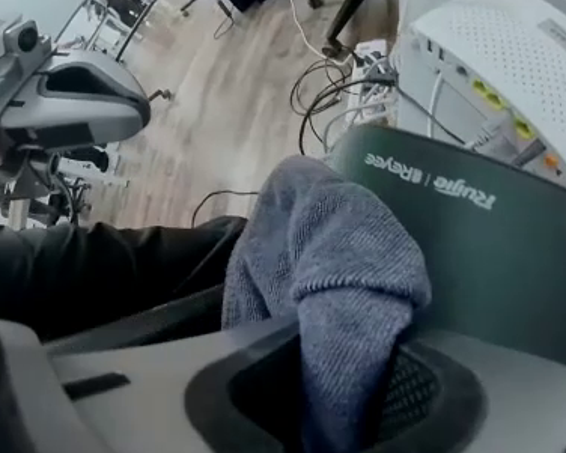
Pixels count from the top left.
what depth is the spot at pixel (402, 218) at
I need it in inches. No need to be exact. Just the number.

4

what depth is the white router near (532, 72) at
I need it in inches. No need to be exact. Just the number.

3

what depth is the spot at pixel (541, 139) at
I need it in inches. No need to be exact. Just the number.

3

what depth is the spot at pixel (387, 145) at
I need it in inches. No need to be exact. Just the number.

4

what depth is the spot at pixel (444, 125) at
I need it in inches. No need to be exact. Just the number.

5

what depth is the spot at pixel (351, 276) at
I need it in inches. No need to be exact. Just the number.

3

